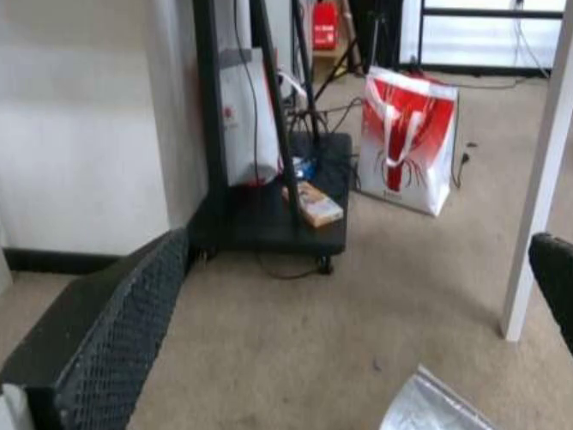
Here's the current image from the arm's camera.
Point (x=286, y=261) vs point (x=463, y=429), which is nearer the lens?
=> Point (x=463, y=429).
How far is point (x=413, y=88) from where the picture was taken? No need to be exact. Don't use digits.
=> One thousand two hundred thirty-five millimetres.
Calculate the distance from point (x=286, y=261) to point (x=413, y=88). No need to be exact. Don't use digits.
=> Five hundred fifty millimetres.
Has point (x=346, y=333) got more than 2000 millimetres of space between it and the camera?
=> No.
